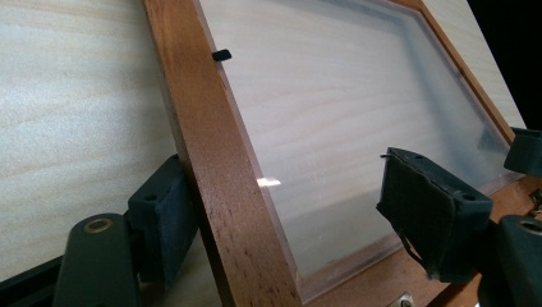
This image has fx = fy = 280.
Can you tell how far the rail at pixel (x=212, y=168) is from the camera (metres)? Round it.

It's about 0.07 m away.

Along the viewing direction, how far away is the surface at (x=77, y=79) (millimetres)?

98 mm from the camera.

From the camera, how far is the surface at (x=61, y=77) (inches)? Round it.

Roughly 4 in from the viewpoint.

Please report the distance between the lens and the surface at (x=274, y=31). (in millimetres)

The surface at (x=274, y=31) sits about 164 mm away.

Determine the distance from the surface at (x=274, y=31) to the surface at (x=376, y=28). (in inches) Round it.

Looks like 5 in.

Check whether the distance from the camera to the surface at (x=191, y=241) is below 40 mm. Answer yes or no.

no

